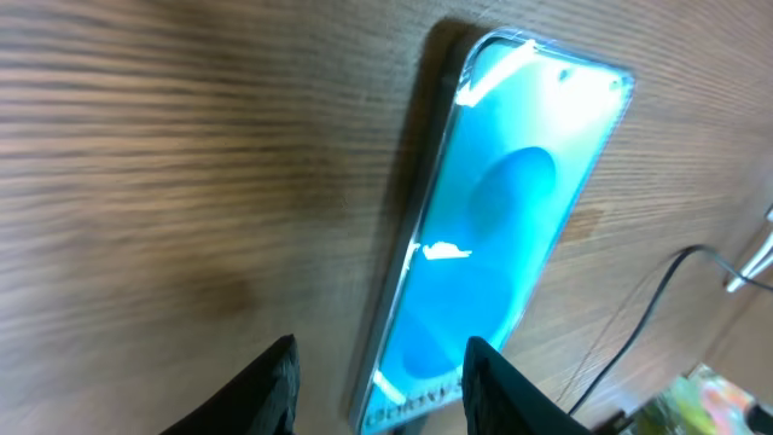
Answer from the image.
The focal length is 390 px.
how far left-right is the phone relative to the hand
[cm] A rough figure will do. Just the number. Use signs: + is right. 4
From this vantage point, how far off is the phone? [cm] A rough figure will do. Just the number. 11
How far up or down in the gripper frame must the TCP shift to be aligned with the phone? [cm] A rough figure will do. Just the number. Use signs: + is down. -5
